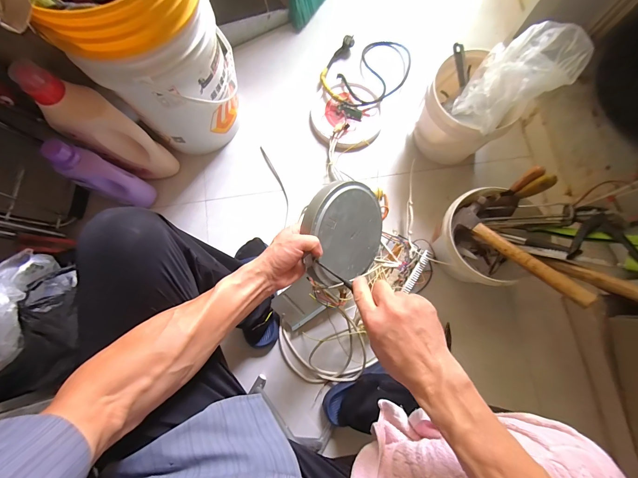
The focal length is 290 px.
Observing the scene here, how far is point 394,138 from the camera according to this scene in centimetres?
90.3

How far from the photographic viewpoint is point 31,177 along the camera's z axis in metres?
0.709

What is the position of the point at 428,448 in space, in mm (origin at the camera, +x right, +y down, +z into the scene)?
(141, 270, 378)

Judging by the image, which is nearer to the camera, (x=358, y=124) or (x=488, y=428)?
(x=488, y=428)

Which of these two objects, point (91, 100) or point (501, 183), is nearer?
point (91, 100)

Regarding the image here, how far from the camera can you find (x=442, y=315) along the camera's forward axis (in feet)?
2.597

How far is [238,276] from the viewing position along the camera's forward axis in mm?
416

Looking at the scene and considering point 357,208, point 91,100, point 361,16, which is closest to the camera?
point 357,208

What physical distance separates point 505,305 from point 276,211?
66.6 cm

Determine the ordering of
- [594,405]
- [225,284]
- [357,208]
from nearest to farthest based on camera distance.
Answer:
[225,284]
[357,208]
[594,405]

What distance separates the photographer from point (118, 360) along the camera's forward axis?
1.017 ft

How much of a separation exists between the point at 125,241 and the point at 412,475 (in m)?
0.448

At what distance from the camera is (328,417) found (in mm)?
705

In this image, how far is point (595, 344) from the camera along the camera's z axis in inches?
27.45

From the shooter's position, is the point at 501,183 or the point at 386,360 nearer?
the point at 386,360

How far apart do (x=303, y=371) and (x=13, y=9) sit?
0.862m

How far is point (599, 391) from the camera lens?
2.339 feet

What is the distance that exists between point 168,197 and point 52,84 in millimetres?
364

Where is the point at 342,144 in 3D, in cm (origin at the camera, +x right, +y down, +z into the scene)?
(7.1, -28.0, 87.2)

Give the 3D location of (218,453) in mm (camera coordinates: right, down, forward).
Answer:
(-119, 253, 345)

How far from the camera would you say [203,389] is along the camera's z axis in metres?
0.402

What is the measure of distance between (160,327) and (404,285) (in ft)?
1.903

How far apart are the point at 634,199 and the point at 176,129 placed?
1.062 m
